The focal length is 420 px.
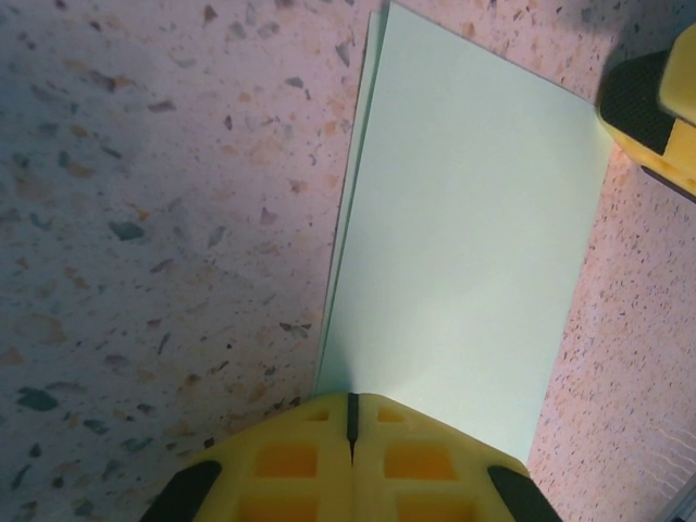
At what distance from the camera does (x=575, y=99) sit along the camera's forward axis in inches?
4.40

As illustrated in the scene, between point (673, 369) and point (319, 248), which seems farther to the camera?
point (673, 369)

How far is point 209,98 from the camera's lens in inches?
2.37

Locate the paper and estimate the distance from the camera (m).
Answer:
(469, 240), 0.103 m

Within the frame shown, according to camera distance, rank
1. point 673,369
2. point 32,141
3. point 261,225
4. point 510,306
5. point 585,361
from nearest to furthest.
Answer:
point 32,141 < point 261,225 < point 510,306 < point 585,361 < point 673,369

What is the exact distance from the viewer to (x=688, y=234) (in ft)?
0.632

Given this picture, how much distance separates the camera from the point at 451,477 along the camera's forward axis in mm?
65

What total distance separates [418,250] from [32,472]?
0.077 metres

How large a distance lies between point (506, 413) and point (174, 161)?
12.8cm

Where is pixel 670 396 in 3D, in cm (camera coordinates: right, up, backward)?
(19.6, -8.3, -25.5)

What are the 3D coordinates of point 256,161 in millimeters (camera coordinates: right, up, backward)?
(-14, 16, -67)

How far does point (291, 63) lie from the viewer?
0.066 m

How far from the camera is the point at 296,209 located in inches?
2.88

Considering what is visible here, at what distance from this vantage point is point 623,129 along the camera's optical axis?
11.7 centimetres

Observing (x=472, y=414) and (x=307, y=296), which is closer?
(x=307, y=296)

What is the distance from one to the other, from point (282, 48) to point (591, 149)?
10.0 cm

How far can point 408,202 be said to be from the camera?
0.088 meters
